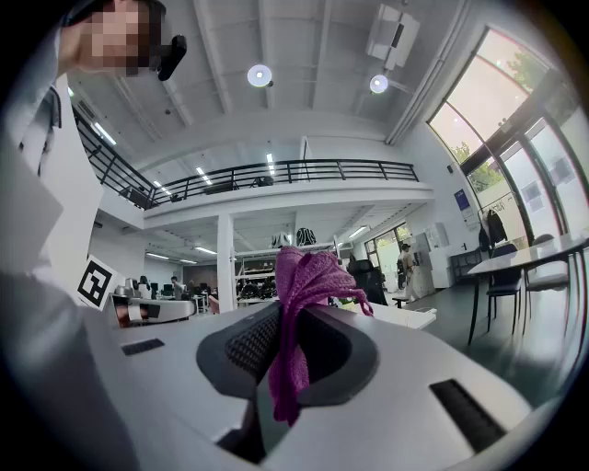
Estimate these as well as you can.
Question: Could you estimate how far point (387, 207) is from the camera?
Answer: 355 centimeters

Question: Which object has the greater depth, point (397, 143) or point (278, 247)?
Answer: Point (397, 143)

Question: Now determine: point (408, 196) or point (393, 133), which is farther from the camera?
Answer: Point (393, 133)

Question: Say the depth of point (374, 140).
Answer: 364 centimeters

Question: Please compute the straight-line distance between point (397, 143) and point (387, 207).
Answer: 238 centimeters

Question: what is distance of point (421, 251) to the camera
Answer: 303 centimeters

